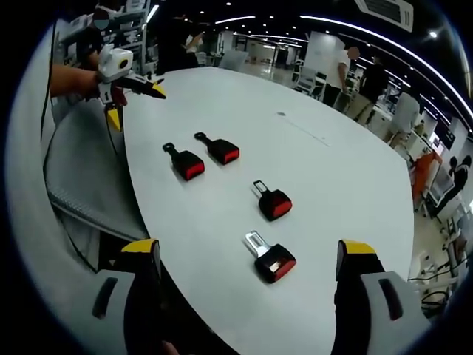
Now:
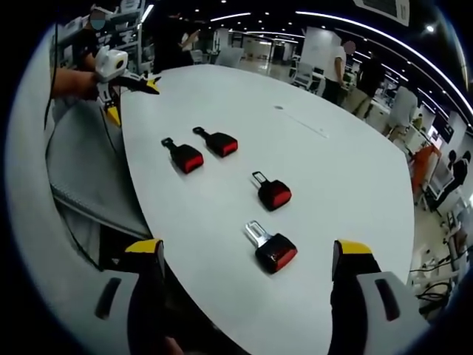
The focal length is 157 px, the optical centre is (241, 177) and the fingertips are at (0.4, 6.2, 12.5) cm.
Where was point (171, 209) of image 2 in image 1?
[171, 216]
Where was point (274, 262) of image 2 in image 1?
[273, 272]
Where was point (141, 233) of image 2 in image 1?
[140, 239]
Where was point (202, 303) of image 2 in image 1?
[200, 309]
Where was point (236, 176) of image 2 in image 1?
[237, 185]
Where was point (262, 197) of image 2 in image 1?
[263, 207]
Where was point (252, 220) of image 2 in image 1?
[252, 230]
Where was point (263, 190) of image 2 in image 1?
[264, 200]
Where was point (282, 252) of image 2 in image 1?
[281, 263]
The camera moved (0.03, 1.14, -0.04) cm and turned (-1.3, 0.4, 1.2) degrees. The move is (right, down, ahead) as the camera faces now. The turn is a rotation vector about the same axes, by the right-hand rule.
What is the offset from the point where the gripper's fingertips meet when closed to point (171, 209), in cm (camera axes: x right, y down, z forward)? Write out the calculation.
In image 1: (171, 216)
Lens distortion: small
With the camera's turn undone = (171, 216) rotated by (1.3, -0.4, -1.2) degrees = (171, 214)
Disparity in y = 214 - 209 = 5 px, too small to triangulate
Depth ≈ 26.9 cm
Right of the camera ≈ -13.1 cm
Down from the camera ≈ 6.1 cm
From the fingertips = (right, down, depth) - fingertips = (-13.1, 6.1, 26.9) - (0.4, 6.2, 12.5) = (-13.5, -0.1, 14.4) cm
Between the fingers? no
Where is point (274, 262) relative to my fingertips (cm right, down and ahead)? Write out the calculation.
In image 1: (273, 272)
Lens distortion: too large to triangulate
Depth ≈ 20.0 cm
Right of the camera ≈ 4.9 cm
Down from the camera ≈ 12.3 cm
From the fingertips = (right, down, depth) - fingertips = (4.9, 12.3, 20.0) - (0.4, 6.2, 12.5) = (4.5, 6.1, 7.5) cm
Between the fingers? no
